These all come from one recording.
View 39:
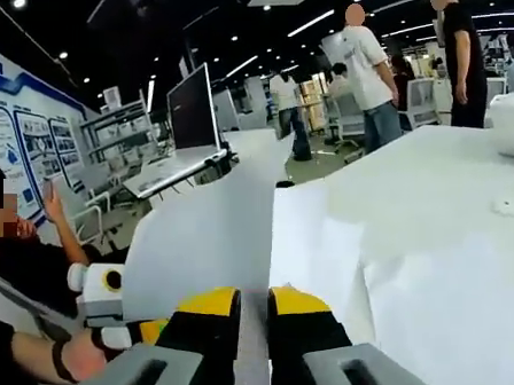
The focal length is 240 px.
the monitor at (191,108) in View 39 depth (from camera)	0.682 metres
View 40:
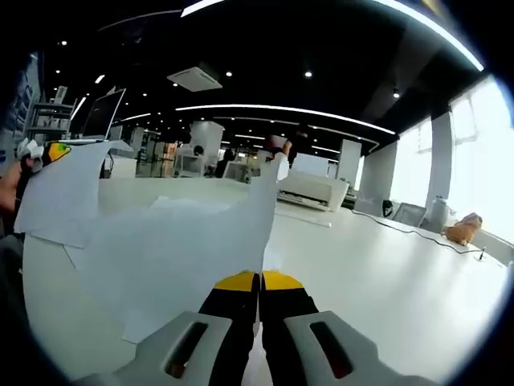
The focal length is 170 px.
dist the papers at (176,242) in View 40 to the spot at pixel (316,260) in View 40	0.209 metres
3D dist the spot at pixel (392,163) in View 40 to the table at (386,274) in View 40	4.825 metres
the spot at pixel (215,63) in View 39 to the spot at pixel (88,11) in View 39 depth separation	3.047 metres
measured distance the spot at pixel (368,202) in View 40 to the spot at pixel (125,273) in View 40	3.157 metres
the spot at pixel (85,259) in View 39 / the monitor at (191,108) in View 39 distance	0.641 metres
